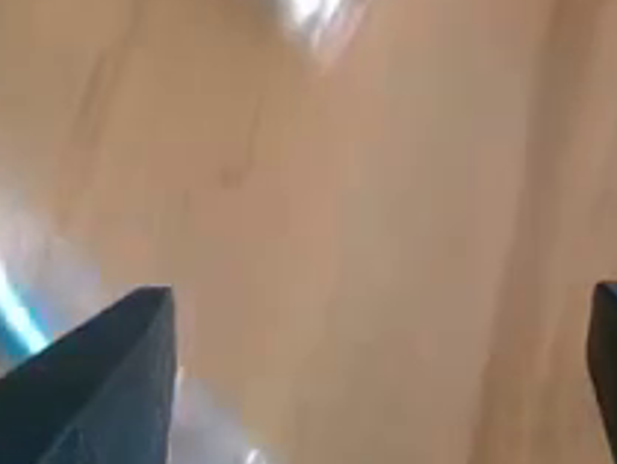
range to the spot at pixel (370, 400) - 17 cm
estimated depth of the spot at pixel (246, 291) - 17 cm
distance the spot at pixel (370, 400) to the spot at pixel (246, 291) - 3 cm
sensor-to-spot at pixel (187, 388) distance - 17 cm
depth at the spot at pixel (556, 391) - 17 cm
